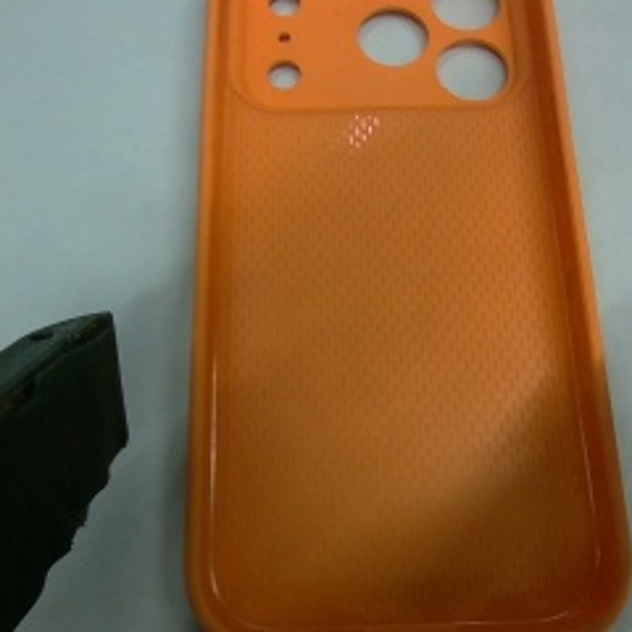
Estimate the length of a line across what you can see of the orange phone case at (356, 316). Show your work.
True size ≈ 7.8 cm
Opposite edges: (196, 316), (596, 316)
Size in pixels = 596 - 196 = 400 px
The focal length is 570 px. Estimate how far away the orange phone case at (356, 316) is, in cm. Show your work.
Depth = focal length × true size / size in pixels = 570 × 7.8 / 400 = 11.1 cm
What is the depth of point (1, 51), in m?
0.134
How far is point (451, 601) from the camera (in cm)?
10.1
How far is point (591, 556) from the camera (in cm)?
10.3
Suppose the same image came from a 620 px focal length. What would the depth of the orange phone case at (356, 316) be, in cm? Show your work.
Depth = focal length × true size / size in pixels = 620 × 7.8 / 400 = 12.1 cm
